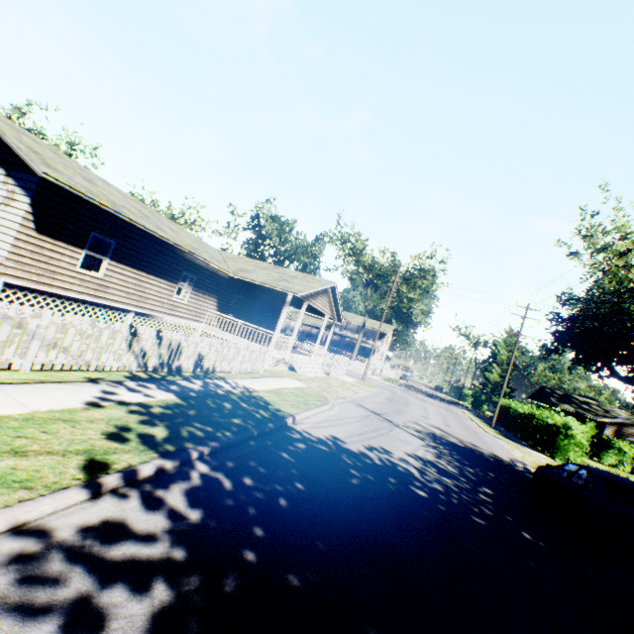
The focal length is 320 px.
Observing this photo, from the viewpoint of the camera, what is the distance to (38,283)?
11.0 metres

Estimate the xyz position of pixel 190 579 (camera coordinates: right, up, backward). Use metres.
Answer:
(-1.19, -2.46, -2.98)

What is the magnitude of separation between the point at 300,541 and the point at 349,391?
1604 cm

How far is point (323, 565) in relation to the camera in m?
3.77

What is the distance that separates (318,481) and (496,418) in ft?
125

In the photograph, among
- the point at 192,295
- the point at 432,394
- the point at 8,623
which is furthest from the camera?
the point at 432,394

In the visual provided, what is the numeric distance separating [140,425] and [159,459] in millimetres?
1150

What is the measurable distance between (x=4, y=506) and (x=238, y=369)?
11.6 m

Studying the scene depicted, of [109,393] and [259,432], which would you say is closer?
[109,393]

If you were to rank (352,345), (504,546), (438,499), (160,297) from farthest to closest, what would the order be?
(352,345) → (160,297) → (438,499) → (504,546)

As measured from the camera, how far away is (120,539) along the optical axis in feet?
10.4

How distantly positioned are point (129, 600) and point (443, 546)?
463 centimetres

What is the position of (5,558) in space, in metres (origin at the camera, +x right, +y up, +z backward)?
(-2.55, -1.97, -2.59)

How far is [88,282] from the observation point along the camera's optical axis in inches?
493

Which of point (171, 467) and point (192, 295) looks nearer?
point (171, 467)

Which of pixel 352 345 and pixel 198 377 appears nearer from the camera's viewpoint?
pixel 198 377

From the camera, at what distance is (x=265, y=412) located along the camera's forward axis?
8.86m

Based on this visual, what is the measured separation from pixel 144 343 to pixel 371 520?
710 cm

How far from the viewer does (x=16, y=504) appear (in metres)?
2.99

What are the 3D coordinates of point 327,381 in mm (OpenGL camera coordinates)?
(690, -4305, -21031)

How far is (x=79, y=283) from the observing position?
12.2m

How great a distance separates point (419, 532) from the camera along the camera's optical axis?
5.34 m

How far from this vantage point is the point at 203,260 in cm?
1614
